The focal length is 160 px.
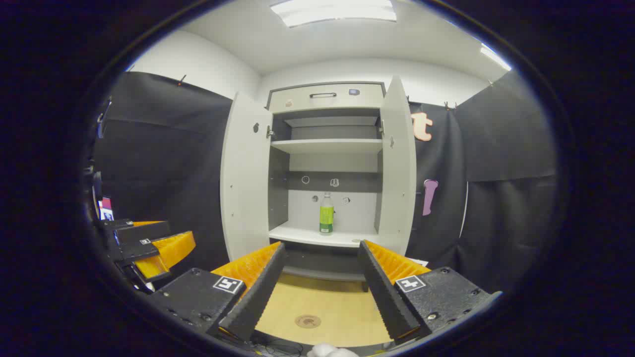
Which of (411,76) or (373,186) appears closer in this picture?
(373,186)

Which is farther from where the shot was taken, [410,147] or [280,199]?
[280,199]

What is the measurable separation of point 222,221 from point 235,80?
5.720 feet

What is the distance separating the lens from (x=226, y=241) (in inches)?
14.73

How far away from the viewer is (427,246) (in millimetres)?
936

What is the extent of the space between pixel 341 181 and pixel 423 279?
2.568ft

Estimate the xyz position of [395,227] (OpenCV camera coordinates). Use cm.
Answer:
(20.5, 13.5, 37.1)

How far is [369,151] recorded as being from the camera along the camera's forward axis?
733 mm

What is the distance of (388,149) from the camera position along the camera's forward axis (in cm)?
48.0

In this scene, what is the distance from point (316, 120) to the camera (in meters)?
0.770

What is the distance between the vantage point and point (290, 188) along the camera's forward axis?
91.1 centimetres

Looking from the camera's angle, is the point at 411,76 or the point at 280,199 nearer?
the point at 280,199

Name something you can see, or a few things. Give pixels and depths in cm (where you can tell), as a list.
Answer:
- green label (326, 214): 68.9 cm
- round brown coaster (307, 321)

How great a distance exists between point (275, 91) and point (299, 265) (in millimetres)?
978

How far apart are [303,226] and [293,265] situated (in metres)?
0.241

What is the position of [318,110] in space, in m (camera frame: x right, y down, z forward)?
(0.000, -0.345, 0.616)

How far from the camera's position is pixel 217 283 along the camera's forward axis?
0.058 meters

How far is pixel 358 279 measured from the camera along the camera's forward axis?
0.557 metres
